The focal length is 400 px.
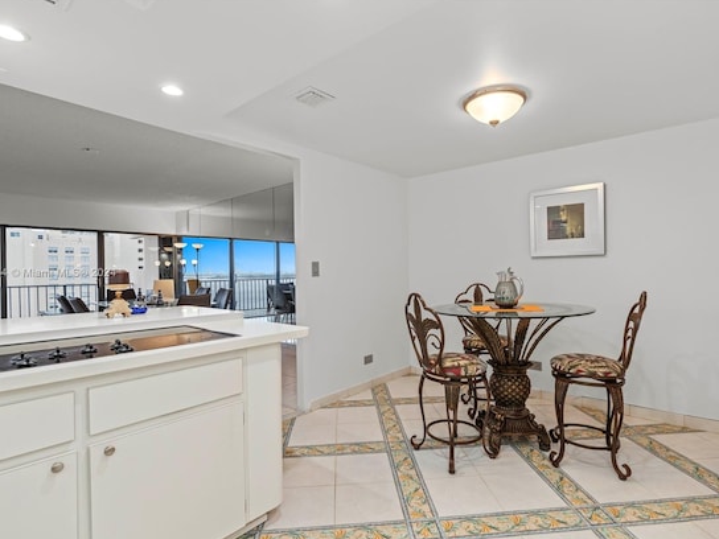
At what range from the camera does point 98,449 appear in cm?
135

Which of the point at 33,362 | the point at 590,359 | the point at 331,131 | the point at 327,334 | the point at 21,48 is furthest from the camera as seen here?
the point at 327,334

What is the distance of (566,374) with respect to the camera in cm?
234

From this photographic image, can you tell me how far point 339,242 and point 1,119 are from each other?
2.71 m

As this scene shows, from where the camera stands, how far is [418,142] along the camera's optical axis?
3.26 meters

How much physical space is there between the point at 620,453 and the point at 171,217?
7667mm

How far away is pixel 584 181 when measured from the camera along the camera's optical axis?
10.9ft

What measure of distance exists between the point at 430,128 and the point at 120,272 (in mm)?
2215

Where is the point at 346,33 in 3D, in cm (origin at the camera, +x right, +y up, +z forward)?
(-5, 99, 170)

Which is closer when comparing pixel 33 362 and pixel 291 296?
pixel 33 362

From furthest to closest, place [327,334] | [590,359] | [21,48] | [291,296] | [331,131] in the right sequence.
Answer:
[291,296] > [327,334] > [331,131] > [590,359] > [21,48]

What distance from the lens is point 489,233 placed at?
3.89 meters

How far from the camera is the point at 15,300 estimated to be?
5526 mm

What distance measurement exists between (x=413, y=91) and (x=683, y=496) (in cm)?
259

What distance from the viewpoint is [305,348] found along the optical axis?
3.37 meters

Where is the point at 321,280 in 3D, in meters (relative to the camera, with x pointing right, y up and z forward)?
(-0.32, -0.10, 3.49)

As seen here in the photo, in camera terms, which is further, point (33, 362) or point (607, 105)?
point (607, 105)

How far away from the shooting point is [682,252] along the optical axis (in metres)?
2.88

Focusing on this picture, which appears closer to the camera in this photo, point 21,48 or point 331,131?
point 21,48

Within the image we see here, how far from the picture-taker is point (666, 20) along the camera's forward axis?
5.44ft

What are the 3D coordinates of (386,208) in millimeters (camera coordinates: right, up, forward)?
(290, 647, 4250)

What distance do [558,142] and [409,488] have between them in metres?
2.81

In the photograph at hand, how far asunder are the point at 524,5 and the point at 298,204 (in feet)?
7.15
